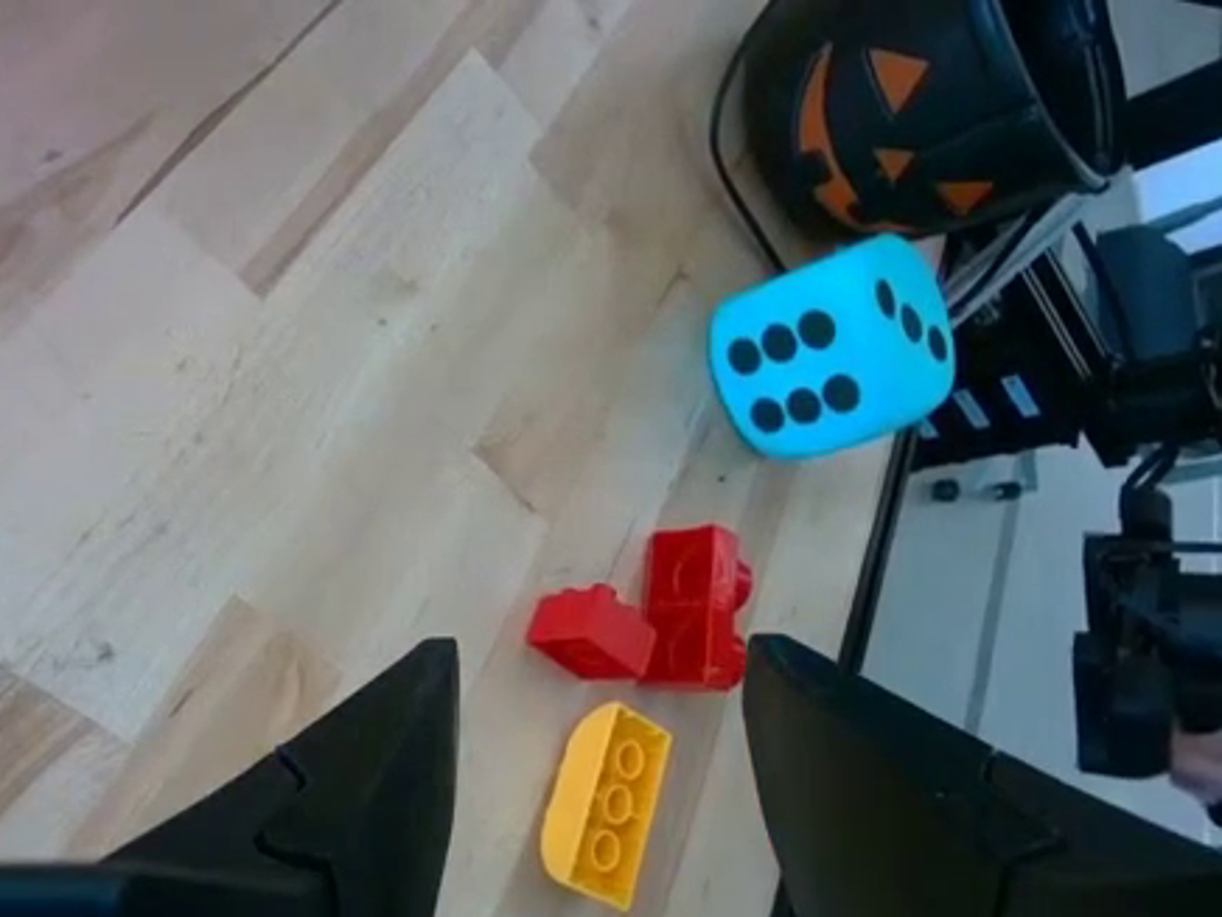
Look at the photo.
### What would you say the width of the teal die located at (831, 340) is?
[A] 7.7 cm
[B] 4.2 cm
A

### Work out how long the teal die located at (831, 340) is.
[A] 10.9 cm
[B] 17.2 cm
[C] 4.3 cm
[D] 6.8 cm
A

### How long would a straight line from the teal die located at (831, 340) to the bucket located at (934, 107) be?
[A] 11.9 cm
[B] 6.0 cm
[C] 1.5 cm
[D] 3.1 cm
A

